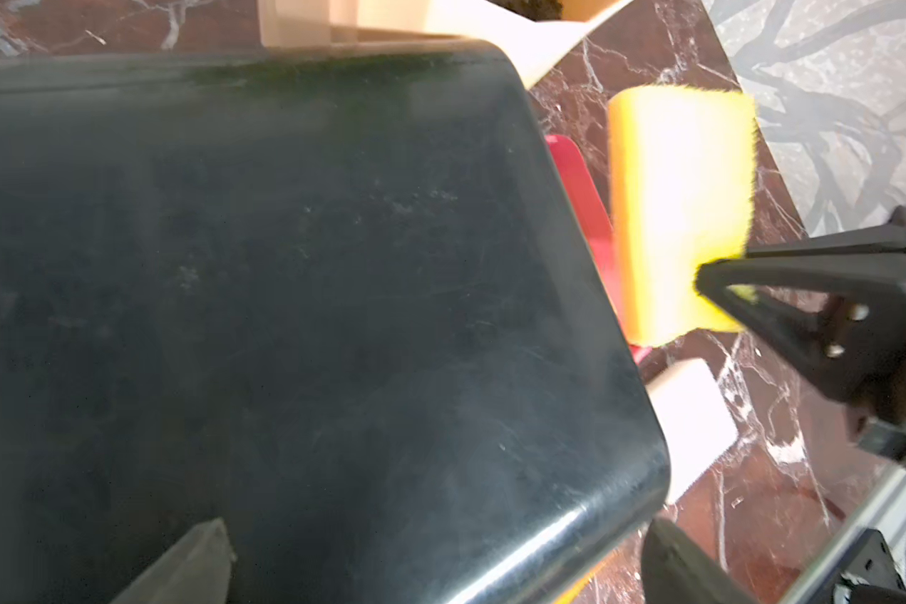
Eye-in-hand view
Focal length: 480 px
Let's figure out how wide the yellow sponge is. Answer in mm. Roughly 71 mm.
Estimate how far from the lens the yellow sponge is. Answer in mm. Roughly 230 mm from the viewpoint.
